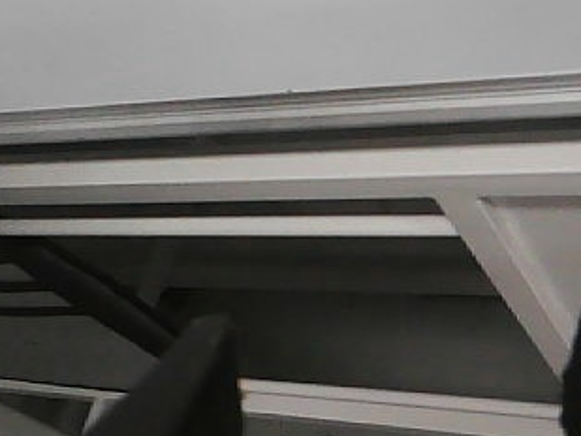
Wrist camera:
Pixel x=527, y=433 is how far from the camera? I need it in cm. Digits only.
66.1
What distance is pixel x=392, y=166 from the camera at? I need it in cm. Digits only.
38.0
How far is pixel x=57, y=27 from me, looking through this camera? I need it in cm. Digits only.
34.9
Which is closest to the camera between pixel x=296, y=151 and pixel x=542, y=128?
pixel x=542, y=128
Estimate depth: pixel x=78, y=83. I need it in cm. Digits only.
38.3
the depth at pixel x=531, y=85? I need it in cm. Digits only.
29.9
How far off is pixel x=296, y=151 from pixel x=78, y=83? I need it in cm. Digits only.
9.4
